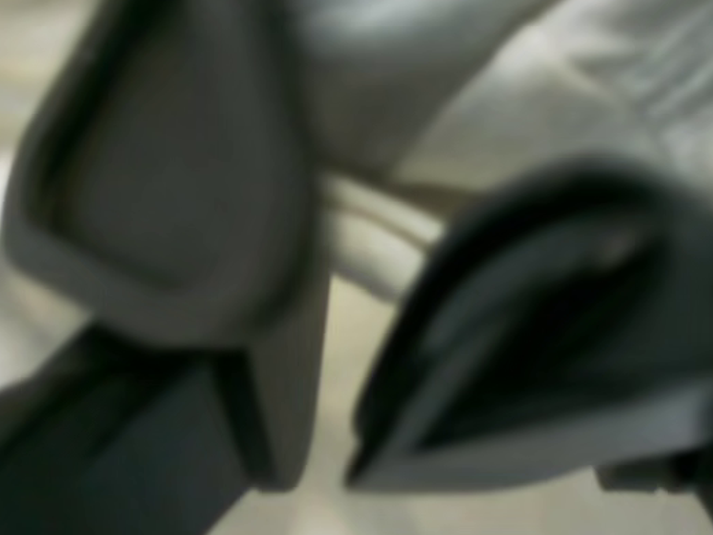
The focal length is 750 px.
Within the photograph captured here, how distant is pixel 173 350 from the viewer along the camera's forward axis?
0.085m

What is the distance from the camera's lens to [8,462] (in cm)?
6.5

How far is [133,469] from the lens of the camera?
0.256 ft

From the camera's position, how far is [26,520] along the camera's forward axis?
0.219ft

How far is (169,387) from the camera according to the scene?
81 mm

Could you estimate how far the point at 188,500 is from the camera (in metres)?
0.088

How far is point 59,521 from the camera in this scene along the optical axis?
0.070 meters

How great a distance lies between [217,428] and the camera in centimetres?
9.0
